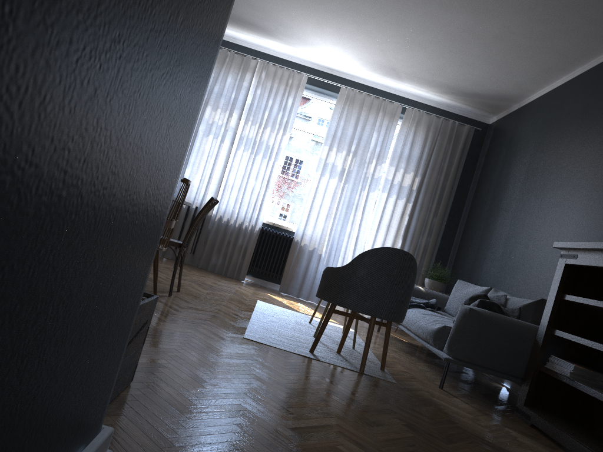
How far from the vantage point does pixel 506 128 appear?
250 inches

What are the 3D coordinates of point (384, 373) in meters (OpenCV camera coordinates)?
(0.55, 0.92, 3.45)

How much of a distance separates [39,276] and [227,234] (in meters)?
5.97

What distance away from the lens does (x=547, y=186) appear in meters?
4.83

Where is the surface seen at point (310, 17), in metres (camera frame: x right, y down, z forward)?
(0.10, -2.30, 5.54)

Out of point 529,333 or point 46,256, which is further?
point 529,333

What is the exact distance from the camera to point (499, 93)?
603 centimetres

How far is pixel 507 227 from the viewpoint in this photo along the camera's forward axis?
5444 millimetres

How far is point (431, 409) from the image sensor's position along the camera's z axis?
285 centimetres

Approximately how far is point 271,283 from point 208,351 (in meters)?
4.19

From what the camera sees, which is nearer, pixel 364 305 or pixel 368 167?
pixel 364 305

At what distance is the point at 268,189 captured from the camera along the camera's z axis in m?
6.65

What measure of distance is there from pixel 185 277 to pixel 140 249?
169 inches

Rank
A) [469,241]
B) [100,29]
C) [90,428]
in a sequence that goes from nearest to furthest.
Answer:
[100,29] < [90,428] < [469,241]

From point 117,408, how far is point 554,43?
4.64 meters

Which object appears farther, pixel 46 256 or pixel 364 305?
pixel 364 305

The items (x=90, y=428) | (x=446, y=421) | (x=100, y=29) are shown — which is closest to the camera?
(x=100, y=29)

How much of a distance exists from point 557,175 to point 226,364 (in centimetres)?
365

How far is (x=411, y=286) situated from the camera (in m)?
3.38

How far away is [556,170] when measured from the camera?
4.77 m

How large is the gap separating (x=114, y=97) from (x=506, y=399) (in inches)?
154

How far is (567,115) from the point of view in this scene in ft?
16.0

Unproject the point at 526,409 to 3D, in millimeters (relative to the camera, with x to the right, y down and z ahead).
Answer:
(1417, 1104, 3294)
